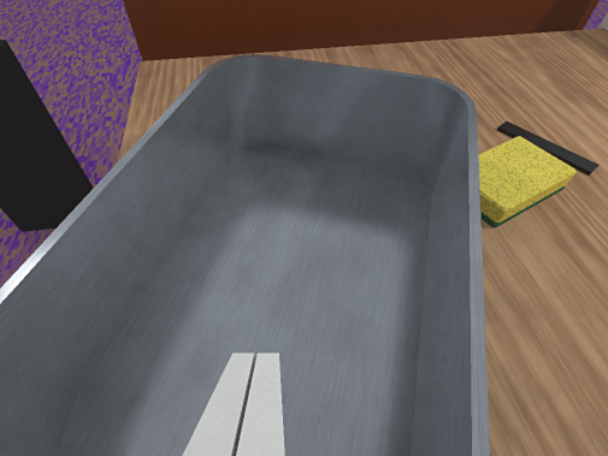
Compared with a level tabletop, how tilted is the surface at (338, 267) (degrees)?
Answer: about 0 degrees
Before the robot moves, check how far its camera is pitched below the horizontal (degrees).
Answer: about 48 degrees
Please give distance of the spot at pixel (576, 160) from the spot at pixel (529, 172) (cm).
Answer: about 10 centimetres
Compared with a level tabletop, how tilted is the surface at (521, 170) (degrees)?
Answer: about 0 degrees
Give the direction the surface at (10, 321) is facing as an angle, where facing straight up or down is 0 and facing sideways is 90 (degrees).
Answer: about 90 degrees
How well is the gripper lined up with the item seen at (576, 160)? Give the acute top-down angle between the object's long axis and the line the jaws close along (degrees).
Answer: about 50 degrees
